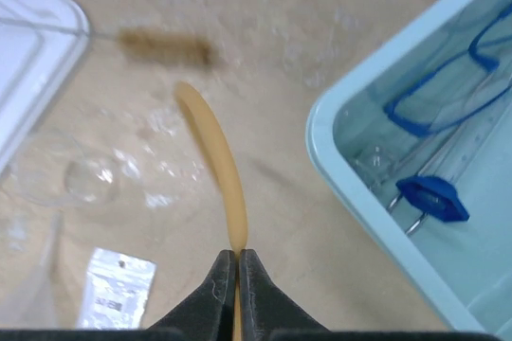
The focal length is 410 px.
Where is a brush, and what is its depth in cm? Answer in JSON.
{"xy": [168, 47], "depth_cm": 37.3}
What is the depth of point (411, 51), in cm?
21.4
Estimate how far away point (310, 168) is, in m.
0.355
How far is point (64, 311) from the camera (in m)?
0.369
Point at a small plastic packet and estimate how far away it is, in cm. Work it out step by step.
Location: (120, 274)
Endpoints: (84, 286), (145, 302)
Span in the image = √((145 - 84)² + (302 - 286)²) = 63 px
Real span ≈ 5.7 cm
Depth = focal length × real span / span in the image = 410 × 5.7 / 63 = 37.1 cm
